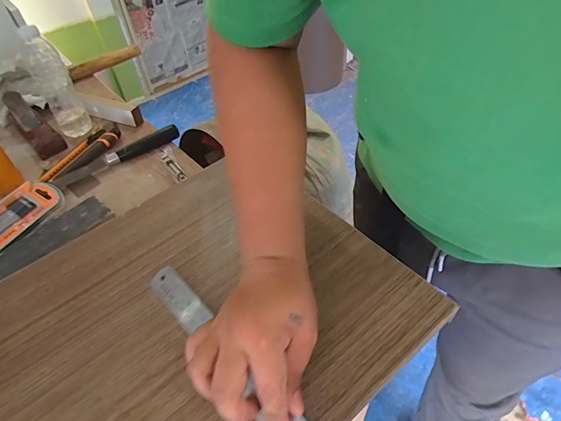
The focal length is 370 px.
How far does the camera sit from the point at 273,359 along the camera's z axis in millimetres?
275

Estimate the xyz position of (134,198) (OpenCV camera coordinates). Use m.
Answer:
(-0.215, -0.018, 0.524)

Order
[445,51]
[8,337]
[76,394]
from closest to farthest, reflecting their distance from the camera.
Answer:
[445,51] → [76,394] → [8,337]

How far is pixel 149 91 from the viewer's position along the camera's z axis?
7.504 feet

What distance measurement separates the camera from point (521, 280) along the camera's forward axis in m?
0.433

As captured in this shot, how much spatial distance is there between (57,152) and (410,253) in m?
0.605

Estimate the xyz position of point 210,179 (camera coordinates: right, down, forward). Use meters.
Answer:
(-0.098, -0.043, 0.498)

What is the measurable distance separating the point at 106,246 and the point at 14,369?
0.492ft

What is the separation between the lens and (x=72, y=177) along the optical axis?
21.73 inches

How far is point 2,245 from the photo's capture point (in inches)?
18.08

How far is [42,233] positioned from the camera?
467 mm

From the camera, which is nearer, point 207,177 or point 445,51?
point 445,51

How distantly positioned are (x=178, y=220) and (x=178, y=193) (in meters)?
0.047

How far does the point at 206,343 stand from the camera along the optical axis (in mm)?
297

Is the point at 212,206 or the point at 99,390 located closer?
the point at 99,390

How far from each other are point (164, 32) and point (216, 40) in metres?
2.108

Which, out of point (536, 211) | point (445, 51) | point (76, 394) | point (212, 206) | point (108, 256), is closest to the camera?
point (445, 51)

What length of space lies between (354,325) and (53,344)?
0.296 m

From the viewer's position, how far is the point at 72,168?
0.561 m

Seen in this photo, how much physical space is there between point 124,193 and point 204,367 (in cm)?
33.9

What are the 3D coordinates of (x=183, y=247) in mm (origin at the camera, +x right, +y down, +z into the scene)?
(-114, 44, 420)

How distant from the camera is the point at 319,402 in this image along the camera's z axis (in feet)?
1.007
